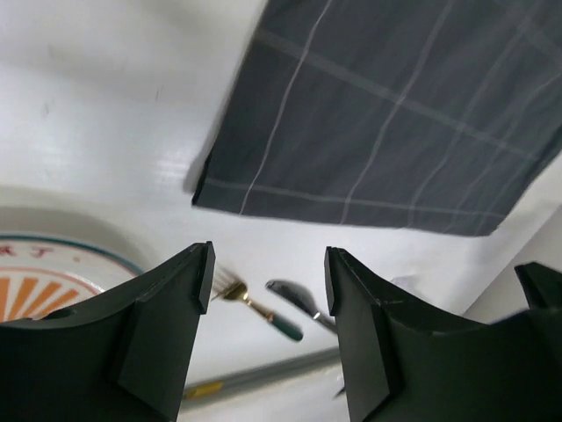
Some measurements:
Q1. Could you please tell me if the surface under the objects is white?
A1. Yes, it is white.

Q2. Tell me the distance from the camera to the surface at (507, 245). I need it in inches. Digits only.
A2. 24.8

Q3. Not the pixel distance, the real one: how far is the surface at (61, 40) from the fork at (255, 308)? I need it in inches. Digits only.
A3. 10.4

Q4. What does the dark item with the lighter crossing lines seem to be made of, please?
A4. Woven fabric

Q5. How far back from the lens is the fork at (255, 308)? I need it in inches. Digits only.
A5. 13.3

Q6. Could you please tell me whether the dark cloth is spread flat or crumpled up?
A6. The dark cloth is spread flat on the white surface.

